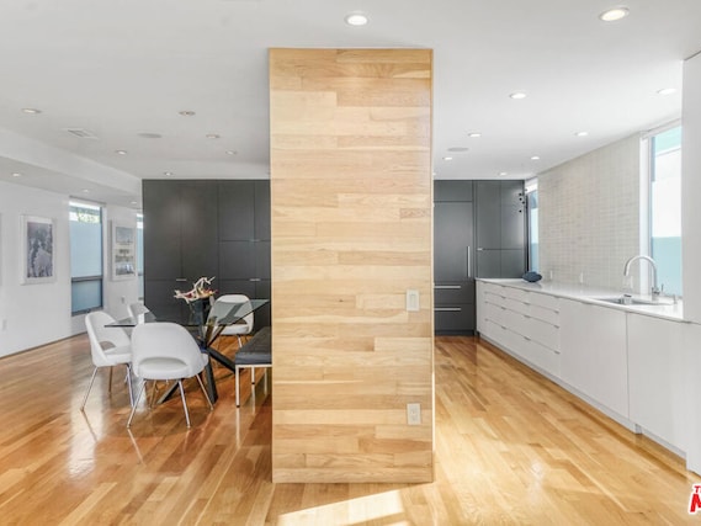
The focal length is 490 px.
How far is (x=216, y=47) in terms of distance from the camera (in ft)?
9.26

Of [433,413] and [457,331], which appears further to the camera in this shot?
[457,331]

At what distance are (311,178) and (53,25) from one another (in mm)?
1541

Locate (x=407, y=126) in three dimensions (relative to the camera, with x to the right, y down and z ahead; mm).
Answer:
(329, -792, 2818)

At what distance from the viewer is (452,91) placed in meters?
3.62

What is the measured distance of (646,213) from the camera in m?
4.75

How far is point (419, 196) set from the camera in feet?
9.28

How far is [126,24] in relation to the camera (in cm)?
254

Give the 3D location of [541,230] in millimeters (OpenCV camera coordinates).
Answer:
(2782, -467, 7072)

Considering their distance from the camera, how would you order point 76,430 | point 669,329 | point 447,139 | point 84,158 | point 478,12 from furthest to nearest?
point 84,158, point 447,139, point 76,430, point 669,329, point 478,12

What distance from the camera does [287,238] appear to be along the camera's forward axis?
2823 millimetres

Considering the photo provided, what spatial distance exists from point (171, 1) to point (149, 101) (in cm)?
167

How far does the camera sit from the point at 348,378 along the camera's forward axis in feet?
9.34

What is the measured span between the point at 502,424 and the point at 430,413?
46.6 inches

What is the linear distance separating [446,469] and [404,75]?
2366mm

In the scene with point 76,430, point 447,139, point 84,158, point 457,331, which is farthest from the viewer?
point 457,331

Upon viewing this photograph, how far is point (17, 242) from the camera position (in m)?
6.54

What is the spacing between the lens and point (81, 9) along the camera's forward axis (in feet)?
7.84

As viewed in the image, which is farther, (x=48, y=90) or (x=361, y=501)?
(x=48, y=90)

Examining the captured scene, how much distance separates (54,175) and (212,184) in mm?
2435

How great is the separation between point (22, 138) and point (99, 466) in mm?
3602

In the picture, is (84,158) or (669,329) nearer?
(669,329)

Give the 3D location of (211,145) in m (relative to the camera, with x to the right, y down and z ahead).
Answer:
(-1.56, -1.32, 5.48)
